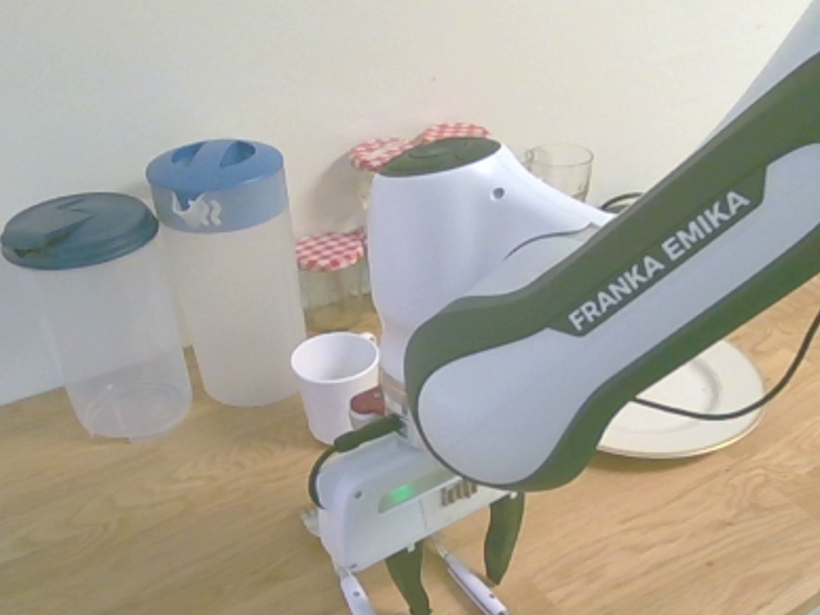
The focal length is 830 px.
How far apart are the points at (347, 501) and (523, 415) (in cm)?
18.9
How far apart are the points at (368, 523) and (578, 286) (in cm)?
25.7
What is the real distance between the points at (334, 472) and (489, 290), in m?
0.18
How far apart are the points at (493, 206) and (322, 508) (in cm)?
22.1
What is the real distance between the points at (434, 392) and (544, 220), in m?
0.12
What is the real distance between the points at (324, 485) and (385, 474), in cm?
3.8
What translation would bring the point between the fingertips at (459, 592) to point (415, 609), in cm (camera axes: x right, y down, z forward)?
-3.2, 0.3, -4.2
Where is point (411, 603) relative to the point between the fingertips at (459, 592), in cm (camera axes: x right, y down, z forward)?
-3.5, -0.3, -4.7
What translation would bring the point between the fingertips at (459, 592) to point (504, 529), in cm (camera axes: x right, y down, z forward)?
3.4, -5.3, -2.1
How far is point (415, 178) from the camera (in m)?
0.43
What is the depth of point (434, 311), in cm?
45.8
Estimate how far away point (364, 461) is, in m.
0.51
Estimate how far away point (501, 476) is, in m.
0.38
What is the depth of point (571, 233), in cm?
42.7
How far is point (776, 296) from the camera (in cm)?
30.3
